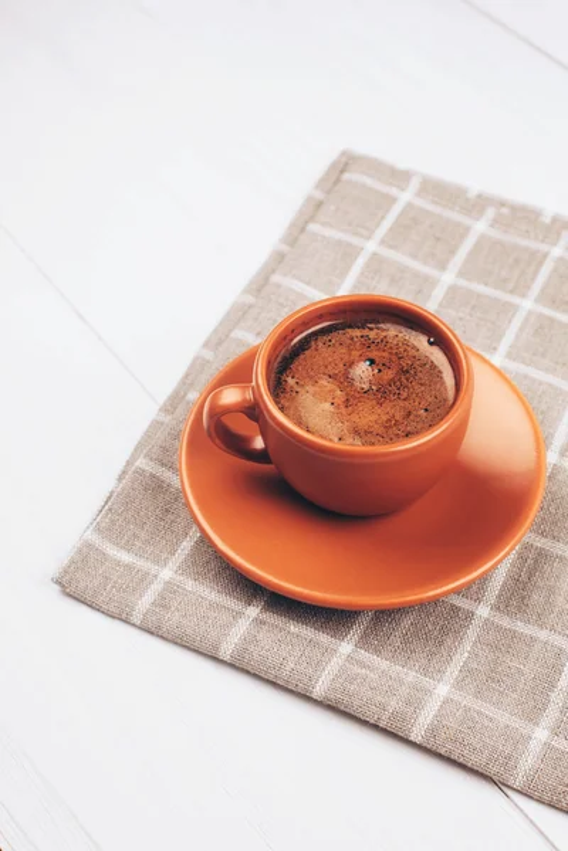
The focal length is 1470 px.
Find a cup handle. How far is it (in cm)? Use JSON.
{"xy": [225, 431], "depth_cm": 55.9}
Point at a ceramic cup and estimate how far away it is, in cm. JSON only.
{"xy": [334, 460], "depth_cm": 52.4}
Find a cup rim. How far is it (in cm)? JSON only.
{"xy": [381, 308], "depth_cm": 56.5}
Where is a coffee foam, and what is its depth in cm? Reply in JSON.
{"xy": [365, 383], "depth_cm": 55.3}
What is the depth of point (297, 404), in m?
0.551
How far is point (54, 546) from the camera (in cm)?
59.6
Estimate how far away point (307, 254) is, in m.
0.688
